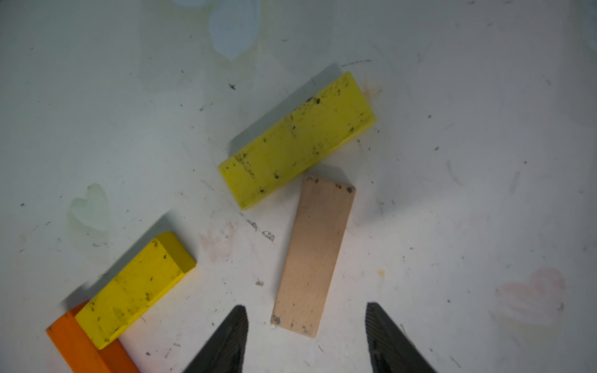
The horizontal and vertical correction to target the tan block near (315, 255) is 0.7 cm to the right and 0.1 cm up.
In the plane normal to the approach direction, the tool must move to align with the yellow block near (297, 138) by 0.3 cm to the left and 6.0 cm up.
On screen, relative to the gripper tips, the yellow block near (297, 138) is higher.
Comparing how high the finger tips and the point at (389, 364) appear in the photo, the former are higher.
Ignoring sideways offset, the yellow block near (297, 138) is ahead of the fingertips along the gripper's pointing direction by 5.8 cm.
